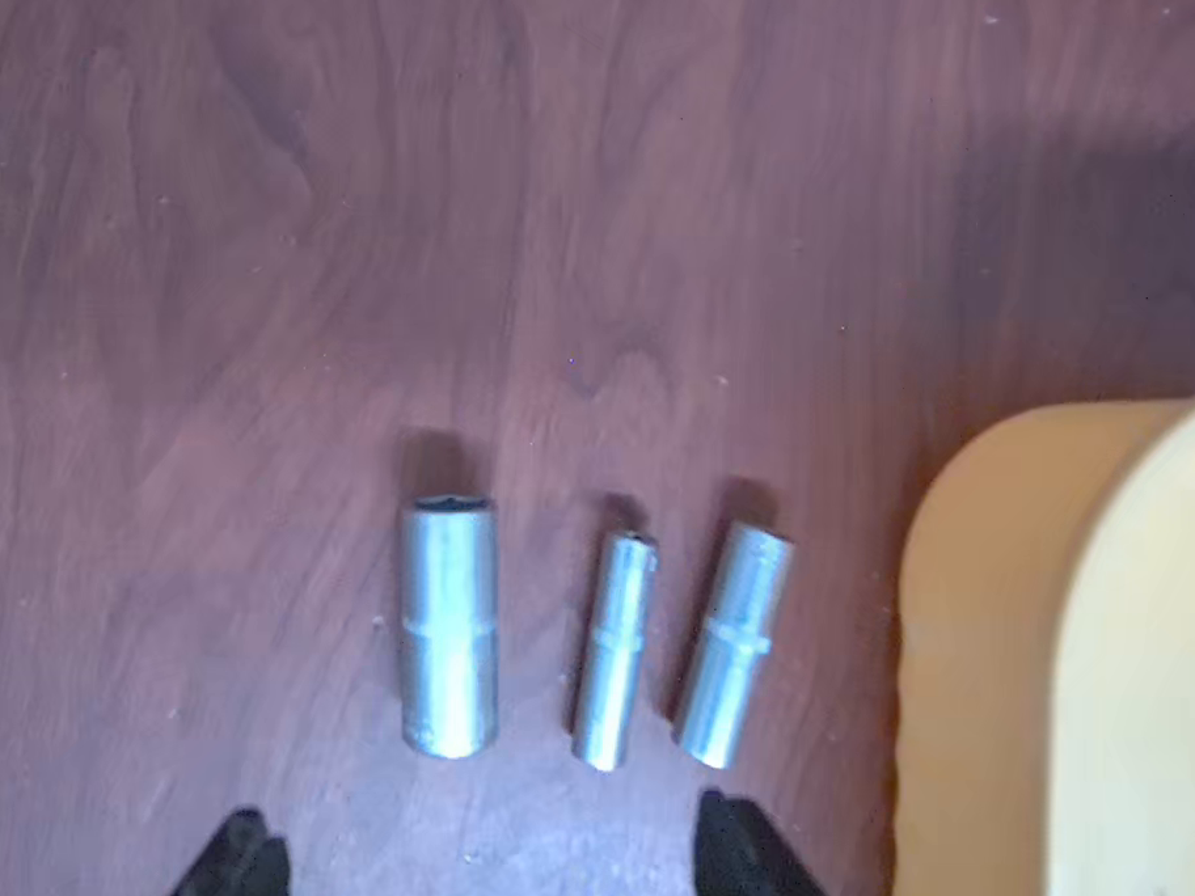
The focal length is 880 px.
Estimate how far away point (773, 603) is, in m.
0.190
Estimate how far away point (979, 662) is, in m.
0.169
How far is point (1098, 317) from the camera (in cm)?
21.5
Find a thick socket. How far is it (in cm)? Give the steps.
Pixel: (454, 579)
Opposite edges: (448, 497), (448, 757)
Size in the image = 757 - 497 = 260 px
True size ~ 4.9 cm
Distance from the camera = focal length * true size / size in the image = 880 * 4.9 / 260 = 16.6 cm
